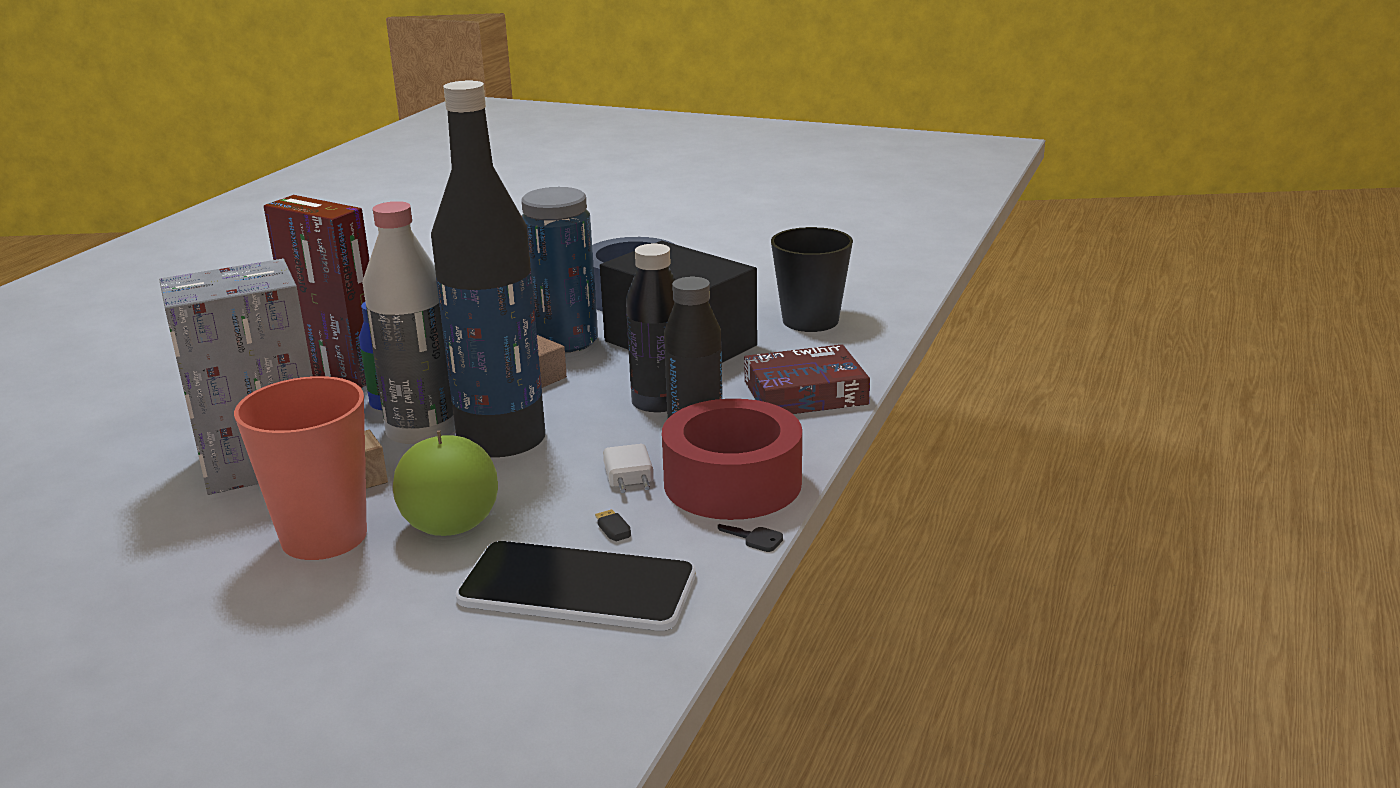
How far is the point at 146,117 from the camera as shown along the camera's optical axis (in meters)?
3.703

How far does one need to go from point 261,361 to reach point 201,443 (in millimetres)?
81

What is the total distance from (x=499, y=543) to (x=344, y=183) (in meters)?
1.012

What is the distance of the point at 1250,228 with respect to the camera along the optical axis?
3625 millimetres

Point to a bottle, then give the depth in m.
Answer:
(485, 291), 0.993 m

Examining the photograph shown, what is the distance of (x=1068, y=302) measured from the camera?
10.394ft

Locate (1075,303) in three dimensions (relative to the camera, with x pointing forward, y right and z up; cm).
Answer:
(316.1, 93.6, 22.6)

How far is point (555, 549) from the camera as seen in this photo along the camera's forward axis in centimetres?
91.6

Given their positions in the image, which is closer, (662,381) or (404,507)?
(404,507)

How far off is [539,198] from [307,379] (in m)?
0.337

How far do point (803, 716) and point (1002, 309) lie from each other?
5.248ft

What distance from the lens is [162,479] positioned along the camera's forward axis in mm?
1039

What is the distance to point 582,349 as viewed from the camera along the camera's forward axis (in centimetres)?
124.9

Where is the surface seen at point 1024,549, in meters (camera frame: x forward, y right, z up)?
(2.185, 0.559, -0.268)

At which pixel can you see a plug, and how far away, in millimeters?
(613, 525), 943 millimeters

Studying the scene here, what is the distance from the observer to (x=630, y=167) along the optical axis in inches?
71.55

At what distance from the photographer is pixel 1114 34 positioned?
12.109 feet

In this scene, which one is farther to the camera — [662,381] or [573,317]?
[573,317]

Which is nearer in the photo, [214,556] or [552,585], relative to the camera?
[552,585]
